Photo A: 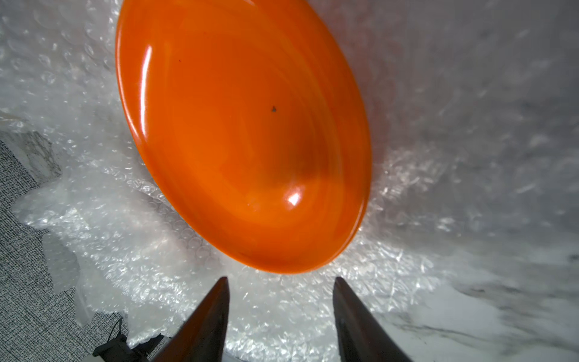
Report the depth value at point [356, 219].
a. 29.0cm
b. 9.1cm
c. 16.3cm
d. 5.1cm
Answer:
b
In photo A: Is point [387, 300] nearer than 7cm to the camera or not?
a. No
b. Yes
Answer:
a
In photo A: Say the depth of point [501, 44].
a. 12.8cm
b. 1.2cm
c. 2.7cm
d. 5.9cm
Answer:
d
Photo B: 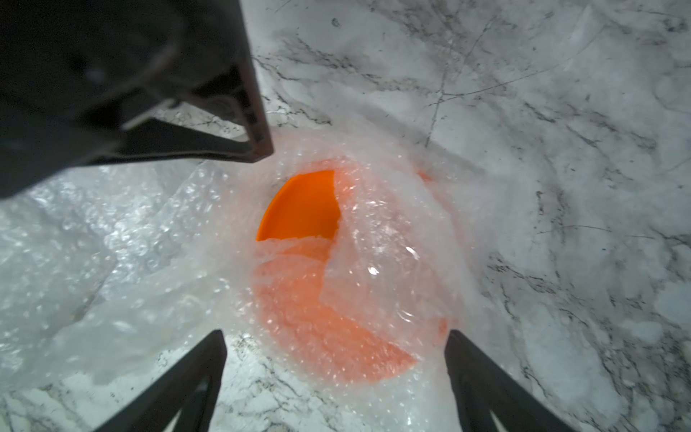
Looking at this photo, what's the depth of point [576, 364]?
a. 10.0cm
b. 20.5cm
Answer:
b
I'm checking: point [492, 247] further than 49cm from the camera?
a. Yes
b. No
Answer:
b
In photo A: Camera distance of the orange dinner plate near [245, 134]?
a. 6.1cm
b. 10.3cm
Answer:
b
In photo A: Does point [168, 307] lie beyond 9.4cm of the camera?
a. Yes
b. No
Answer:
a
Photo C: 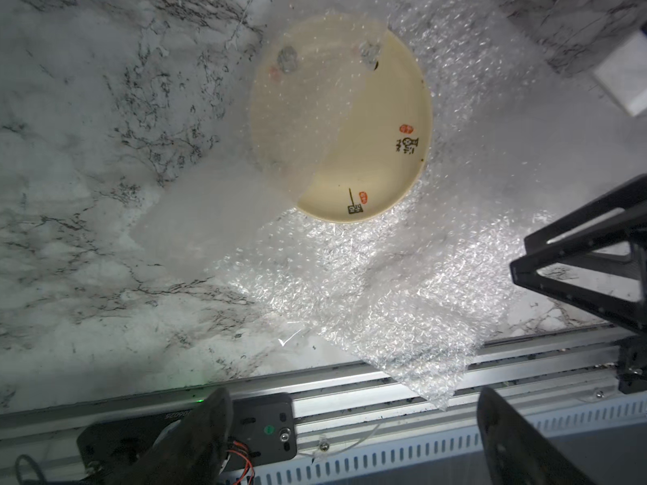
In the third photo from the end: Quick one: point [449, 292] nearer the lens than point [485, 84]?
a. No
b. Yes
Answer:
a
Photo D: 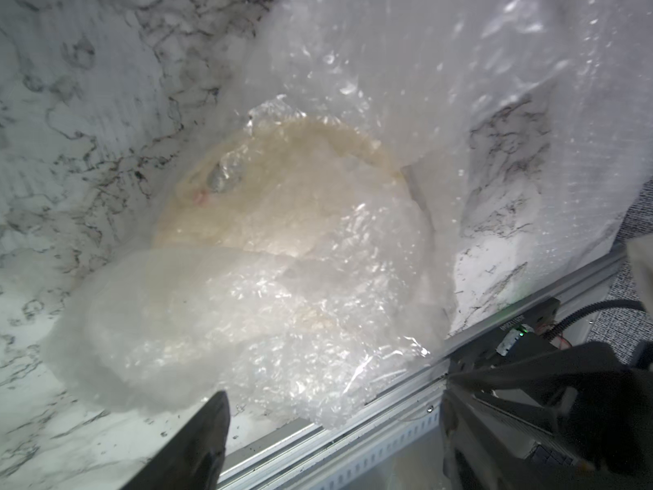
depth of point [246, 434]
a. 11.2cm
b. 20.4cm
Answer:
b
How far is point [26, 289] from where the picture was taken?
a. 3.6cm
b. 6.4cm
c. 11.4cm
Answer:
c
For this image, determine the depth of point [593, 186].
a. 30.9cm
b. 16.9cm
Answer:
a
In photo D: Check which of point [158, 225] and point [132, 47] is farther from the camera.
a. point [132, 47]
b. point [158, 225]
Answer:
b
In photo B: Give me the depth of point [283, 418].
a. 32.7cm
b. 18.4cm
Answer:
b
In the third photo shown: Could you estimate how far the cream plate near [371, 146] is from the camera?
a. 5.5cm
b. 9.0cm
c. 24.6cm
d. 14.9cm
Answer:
c
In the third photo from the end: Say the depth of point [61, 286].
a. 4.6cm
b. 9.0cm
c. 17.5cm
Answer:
c
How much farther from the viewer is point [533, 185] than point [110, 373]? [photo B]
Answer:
3.0cm.
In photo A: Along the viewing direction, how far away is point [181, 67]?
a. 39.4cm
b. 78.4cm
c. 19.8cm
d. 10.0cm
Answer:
d
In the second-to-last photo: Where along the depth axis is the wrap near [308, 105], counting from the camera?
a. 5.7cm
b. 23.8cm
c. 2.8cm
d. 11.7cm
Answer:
b
